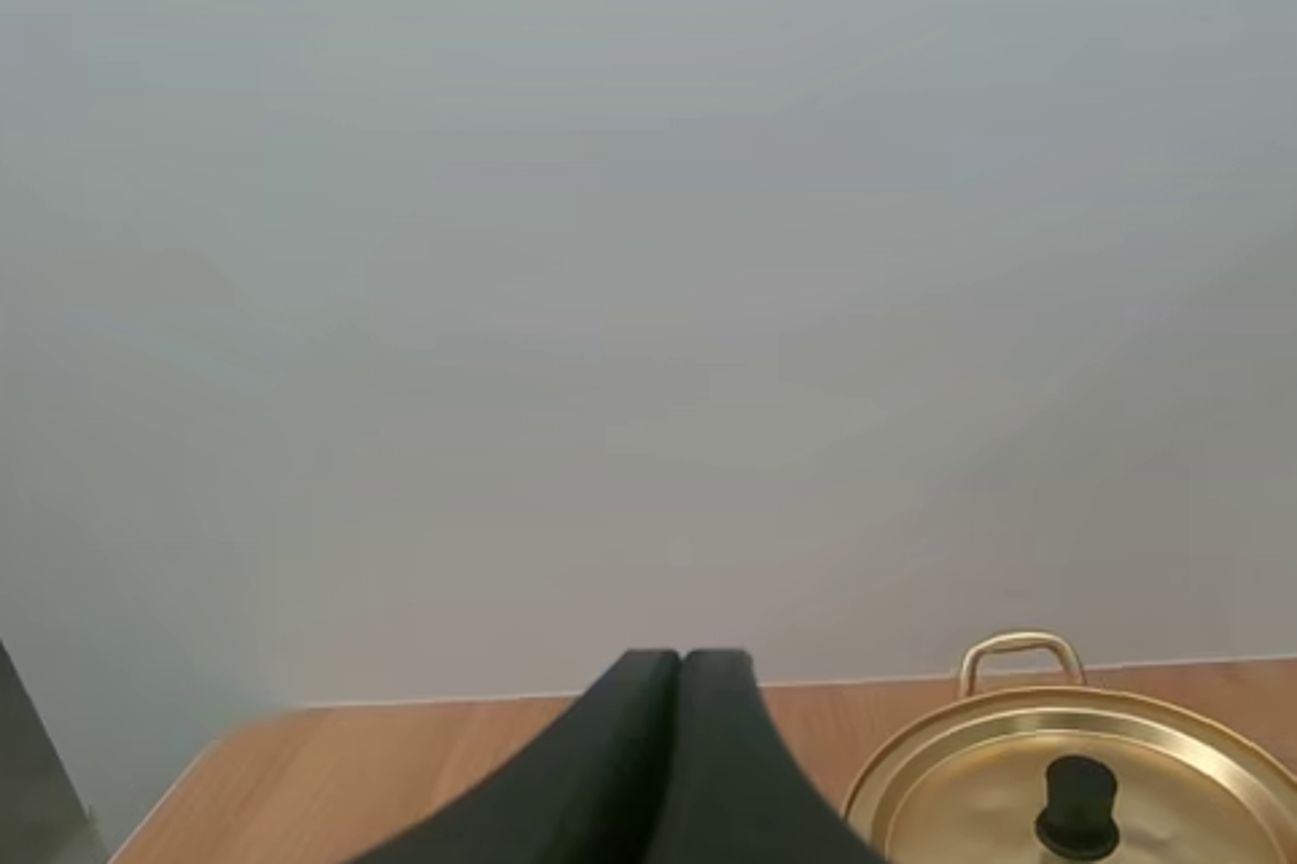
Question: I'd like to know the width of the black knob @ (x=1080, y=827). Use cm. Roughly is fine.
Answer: About 2 centimetres

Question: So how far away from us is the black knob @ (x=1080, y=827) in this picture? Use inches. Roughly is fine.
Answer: About 14 inches

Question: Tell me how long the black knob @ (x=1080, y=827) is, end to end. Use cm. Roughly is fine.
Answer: About 3 centimetres

